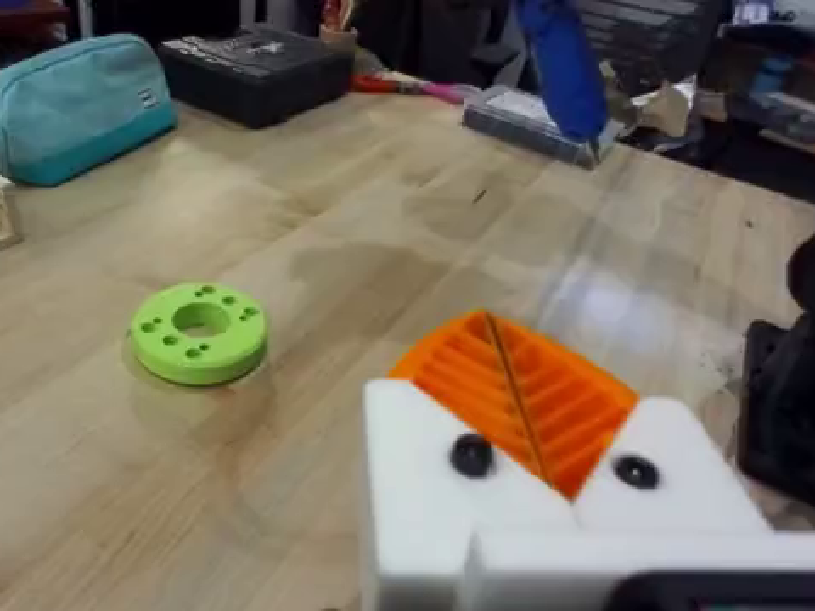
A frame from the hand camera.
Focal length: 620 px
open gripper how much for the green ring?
About 8.4 cm.
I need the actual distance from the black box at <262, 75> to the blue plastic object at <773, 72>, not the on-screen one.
Roughly 148.0 cm in a straight line.
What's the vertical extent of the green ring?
It stands 2.1 cm high.
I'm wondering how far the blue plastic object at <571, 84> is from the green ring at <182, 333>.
Roughly 33.7 cm.
